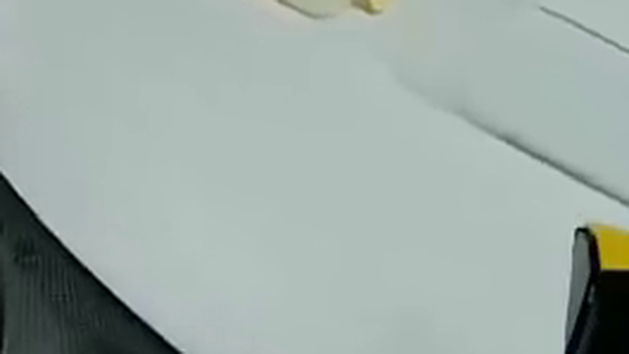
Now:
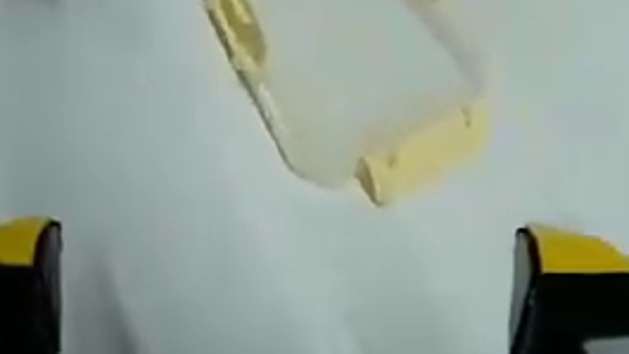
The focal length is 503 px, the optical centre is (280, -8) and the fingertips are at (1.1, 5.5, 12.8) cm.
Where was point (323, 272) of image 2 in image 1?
[369, 61]
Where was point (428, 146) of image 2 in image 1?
out of view
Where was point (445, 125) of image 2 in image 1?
out of view
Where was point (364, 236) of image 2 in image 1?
[378, 34]
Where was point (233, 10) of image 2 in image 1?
out of view
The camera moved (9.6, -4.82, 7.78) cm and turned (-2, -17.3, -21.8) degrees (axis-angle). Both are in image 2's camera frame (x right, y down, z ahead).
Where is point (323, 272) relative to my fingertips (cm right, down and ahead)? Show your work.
In image 1: (369, 61)
Lens distortion: large, but it mostly cancels out here
Without the rotation = (369, 61) rotated by (2, 17.3, 21.8) degrees = (501, 110)
Disparity in x = 501 - 323 = 178 px
Pixels from centre = 501 - 280 = 221 px
Depth = (focal length · move right - pixels from centre · move ahead) / disparity = (503 · 9.6 - 221 · 7.78) / 178 = (4828.8 - 1719.38) / 178 = 3109.42 / 178 = 17.5 cm
Right of the camera ≈ 1.7 cm
Down from the camera ≈ 11.0 cm
From the fingertips = (right, down, depth) - fingertips = (1.7, 11.0, 17.5) - (1.1, 5.5, 12.8) = (0.6, 5.5, 4.7) cm
If I closed now, would that point be between the fingertips? no
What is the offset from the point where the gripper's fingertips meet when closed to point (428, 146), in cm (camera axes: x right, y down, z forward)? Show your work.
In image 1: out of view, so can't triangulate
Depth ≈ 20.5 cm
Right of the camera ≈ 6.4 cm
Down from the camera ≈ 6.7 cm
From the fingertips = (right, down, depth) - fingertips = (6.4, 6.7, 20.5) - (1.1, 5.5, 12.8) = (5.3, 1.2, 7.7) cm
If I closed now, would that point be between the fingertips? no
